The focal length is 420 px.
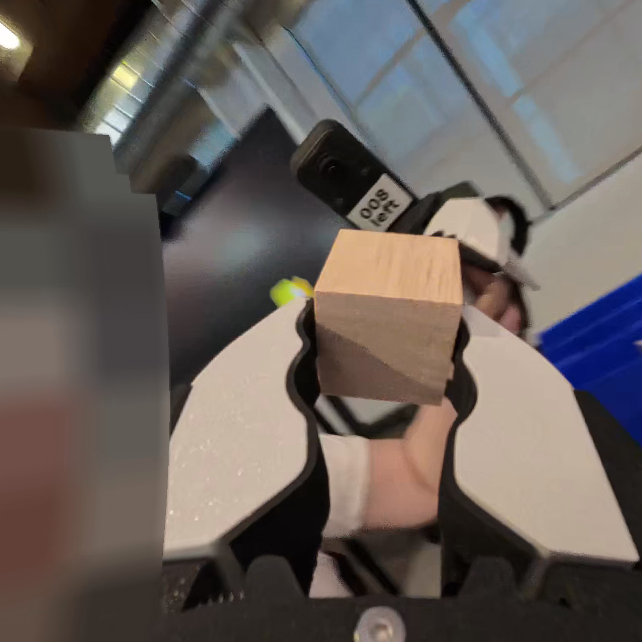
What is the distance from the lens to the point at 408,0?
2.594 meters

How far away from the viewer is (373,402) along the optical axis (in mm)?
3148

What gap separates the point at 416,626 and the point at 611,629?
2.5cm

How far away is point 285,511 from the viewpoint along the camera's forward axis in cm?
6.8

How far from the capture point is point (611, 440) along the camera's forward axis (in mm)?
71

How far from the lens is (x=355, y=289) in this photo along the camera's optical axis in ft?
0.365

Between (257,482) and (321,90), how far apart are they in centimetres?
322.3

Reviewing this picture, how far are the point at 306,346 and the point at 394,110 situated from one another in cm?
307.6

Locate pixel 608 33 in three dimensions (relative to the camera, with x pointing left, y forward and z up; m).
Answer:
(-1.587, 2.186, 1.583)

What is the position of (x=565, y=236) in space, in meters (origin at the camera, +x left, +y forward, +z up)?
(-1.548, 2.490, 0.533)

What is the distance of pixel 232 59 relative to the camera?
9.216 feet

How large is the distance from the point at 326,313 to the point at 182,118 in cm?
347.6

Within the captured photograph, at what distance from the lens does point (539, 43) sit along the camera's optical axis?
234.3 cm

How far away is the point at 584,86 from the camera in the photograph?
2292 millimetres

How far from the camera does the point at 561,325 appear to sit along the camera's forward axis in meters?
0.517

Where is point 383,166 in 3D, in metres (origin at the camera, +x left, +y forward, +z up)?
(-0.043, 0.282, 0.102)
